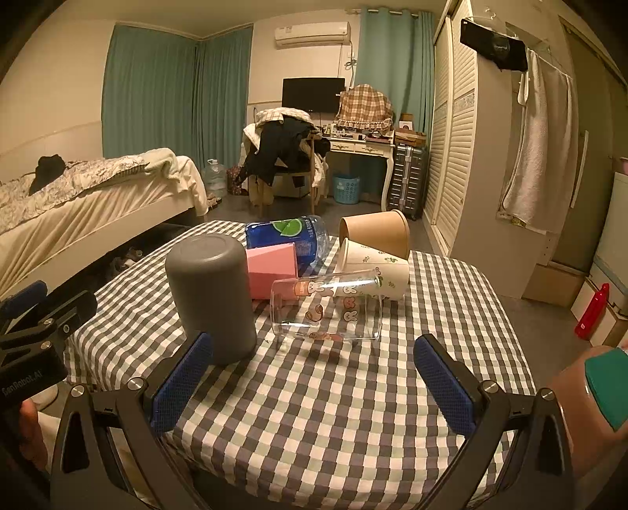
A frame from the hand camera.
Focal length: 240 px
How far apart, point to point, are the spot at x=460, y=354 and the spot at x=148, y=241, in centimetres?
179.9
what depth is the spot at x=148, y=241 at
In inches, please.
55.4
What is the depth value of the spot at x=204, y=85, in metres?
2.548
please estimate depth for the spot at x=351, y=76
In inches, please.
80.5
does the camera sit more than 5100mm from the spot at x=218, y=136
no
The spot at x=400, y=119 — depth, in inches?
82.8
